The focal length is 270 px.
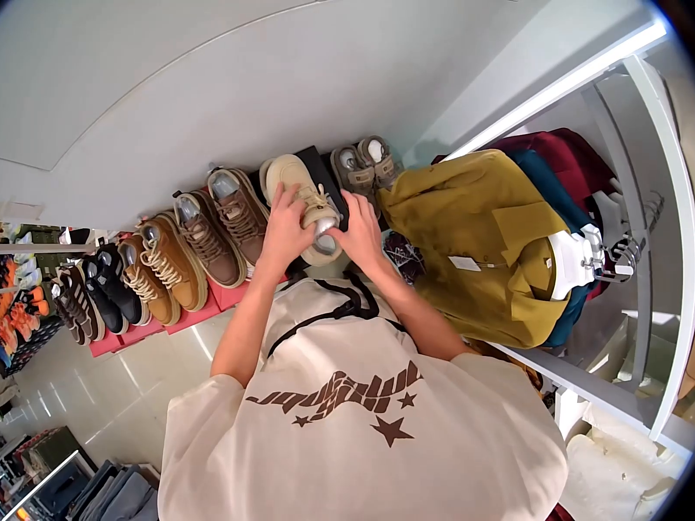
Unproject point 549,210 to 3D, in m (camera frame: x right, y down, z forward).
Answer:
(0.313, -0.077, 0.323)

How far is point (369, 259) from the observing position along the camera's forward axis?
53.7 centimetres

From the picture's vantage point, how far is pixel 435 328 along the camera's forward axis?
0.472m

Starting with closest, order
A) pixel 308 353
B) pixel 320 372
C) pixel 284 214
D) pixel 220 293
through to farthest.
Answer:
pixel 320 372 → pixel 308 353 → pixel 284 214 → pixel 220 293

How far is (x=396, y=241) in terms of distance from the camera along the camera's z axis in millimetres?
1429

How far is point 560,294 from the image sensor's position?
35.9 centimetres

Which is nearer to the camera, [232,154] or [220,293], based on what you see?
[232,154]

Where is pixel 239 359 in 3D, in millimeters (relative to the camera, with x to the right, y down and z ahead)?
(-187, 175, 422)

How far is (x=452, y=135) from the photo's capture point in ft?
3.226

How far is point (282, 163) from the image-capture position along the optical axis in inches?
21.77

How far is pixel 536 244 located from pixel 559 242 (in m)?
0.076

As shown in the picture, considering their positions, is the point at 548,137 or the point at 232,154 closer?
the point at 548,137

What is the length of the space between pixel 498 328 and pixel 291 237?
518mm

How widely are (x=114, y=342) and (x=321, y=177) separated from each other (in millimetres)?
870

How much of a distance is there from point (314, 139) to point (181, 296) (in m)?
0.582

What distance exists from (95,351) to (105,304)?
293mm

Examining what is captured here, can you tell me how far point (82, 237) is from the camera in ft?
1.806

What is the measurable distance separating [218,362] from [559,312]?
0.658 metres

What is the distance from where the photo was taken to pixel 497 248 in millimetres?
487

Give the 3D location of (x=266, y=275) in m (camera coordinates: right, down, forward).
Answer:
(-0.141, 0.026, 0.454)

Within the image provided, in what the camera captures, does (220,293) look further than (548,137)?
Yes

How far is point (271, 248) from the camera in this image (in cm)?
47.3

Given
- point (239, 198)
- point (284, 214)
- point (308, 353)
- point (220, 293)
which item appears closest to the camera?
point (308, 353)
